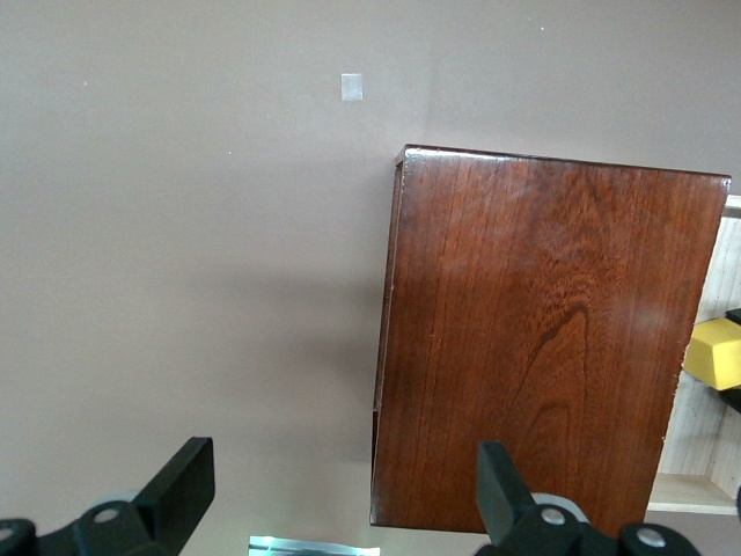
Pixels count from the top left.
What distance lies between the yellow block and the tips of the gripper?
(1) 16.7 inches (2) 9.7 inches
(1)
